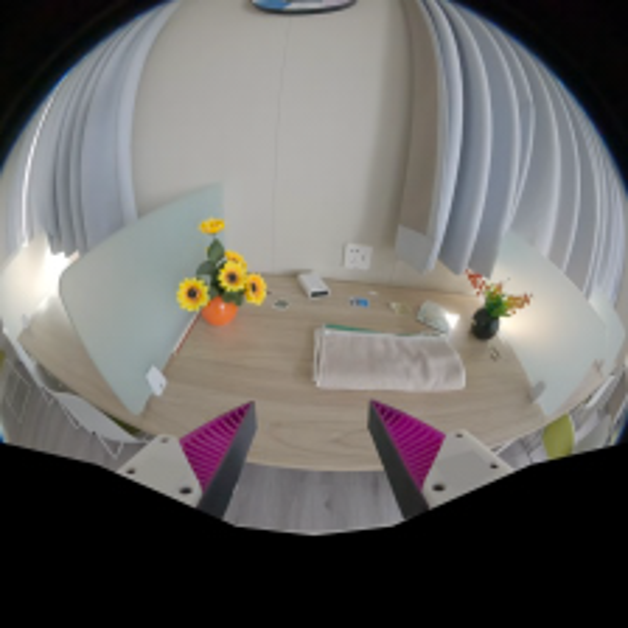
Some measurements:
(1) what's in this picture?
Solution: a gripper with two magenta-lined fingers faces a wooden desk holding a folded cloth, two vases of flowers and a few small items, with pale curtains and a wall behind.
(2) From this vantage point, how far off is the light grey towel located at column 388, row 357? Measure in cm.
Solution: 54.4
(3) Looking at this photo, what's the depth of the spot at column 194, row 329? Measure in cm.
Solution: 59.3
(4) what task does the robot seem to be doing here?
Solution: it looks like it's folding or handling a piece of cloth on a desk.
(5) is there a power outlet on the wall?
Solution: yes, there is one
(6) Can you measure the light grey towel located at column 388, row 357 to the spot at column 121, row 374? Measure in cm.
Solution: 55.5
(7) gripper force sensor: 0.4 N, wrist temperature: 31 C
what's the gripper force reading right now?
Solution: 0.4 N
